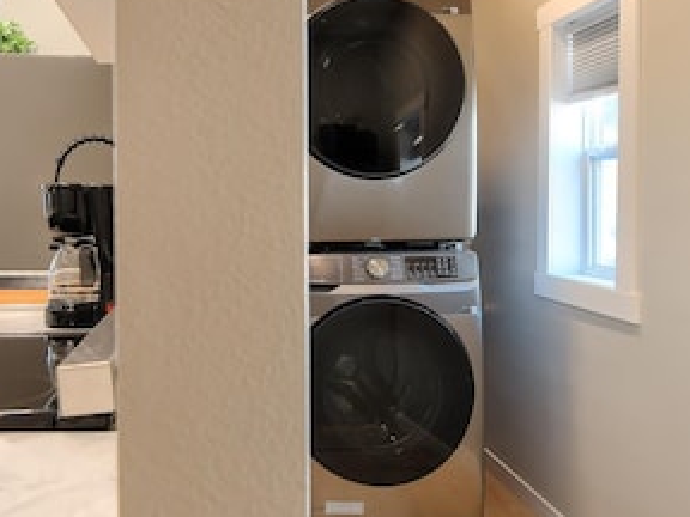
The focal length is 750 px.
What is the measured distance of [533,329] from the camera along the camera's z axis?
9.75ft

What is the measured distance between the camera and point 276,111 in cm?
50

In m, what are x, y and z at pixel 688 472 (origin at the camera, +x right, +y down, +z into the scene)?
(0.86, 0.54, 2.12)

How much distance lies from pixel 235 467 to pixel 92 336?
384mm

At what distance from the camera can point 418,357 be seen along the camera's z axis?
2.61 metres

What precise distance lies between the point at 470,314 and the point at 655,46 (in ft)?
3.21

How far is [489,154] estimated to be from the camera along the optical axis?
331 cm

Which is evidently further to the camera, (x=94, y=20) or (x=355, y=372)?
(x=355, y=372)

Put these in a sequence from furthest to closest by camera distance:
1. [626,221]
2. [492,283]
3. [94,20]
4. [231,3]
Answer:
[492,283] → [626,221] → [94,20] → [231,3]

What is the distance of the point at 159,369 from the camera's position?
1.64 feet

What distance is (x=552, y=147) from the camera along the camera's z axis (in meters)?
2.79

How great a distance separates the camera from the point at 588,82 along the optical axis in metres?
2.67

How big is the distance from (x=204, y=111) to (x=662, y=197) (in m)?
1.93

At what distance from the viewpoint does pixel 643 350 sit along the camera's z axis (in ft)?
7.54

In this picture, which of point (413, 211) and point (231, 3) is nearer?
point (231, 3)

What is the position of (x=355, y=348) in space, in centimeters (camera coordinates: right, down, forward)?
(2, 30, 257)

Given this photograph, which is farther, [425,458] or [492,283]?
[492,283]

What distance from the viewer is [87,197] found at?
4.48 feet

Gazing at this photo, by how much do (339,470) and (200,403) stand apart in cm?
214

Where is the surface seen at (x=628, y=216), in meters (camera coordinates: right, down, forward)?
(0.80, -0.13, 2.32)

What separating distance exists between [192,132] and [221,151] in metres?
0.02

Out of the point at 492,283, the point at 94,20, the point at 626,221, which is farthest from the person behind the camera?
the point at 492,283

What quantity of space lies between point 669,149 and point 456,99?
0.71 meters
